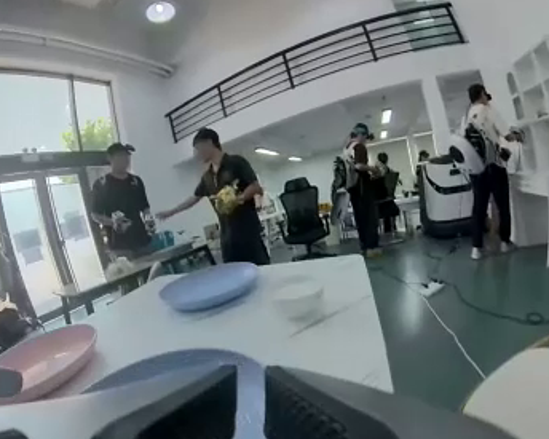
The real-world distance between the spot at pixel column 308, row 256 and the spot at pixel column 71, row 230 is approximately 384.0 centimeters.
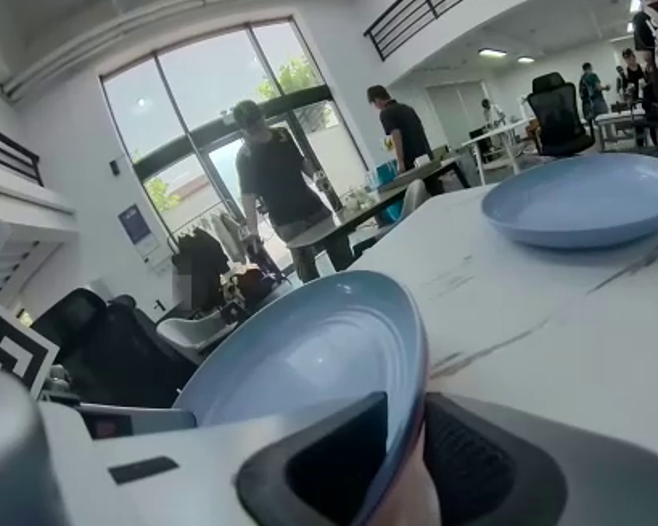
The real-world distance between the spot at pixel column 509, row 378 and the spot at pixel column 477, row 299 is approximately 8.5 centimeters.
